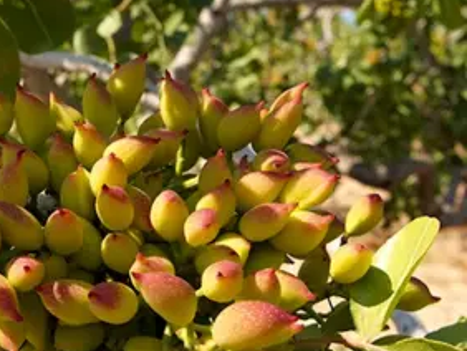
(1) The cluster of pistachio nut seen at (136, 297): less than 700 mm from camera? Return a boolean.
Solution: True
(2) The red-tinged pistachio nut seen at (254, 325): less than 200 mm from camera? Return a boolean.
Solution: False
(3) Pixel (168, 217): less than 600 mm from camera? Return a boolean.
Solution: True
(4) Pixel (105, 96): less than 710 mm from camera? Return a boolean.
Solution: True
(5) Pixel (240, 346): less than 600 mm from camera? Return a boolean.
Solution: True
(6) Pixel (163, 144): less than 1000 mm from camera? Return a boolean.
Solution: True
